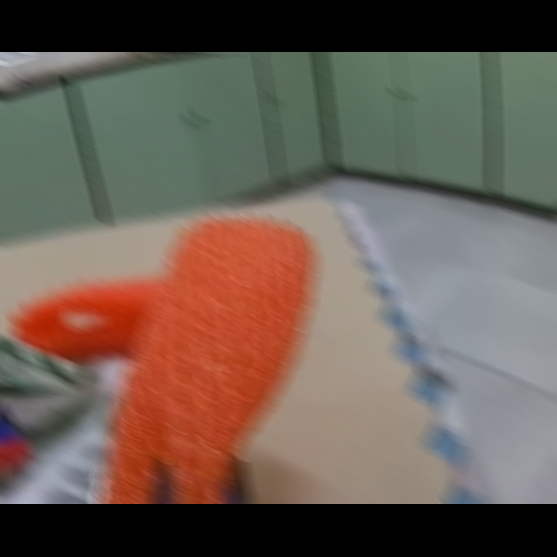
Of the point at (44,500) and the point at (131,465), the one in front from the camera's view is the point at (131,465).
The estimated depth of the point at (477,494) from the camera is 17.9 cm.
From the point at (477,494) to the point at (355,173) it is 252.8 cm.
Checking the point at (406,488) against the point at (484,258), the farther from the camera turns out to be the point at (484,258).
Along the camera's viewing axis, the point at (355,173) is 259.6 cm out.
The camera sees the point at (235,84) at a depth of 207.8 cm.
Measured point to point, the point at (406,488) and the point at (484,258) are 154.3 cm apart.
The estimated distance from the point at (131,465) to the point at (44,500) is 8.4 cm.
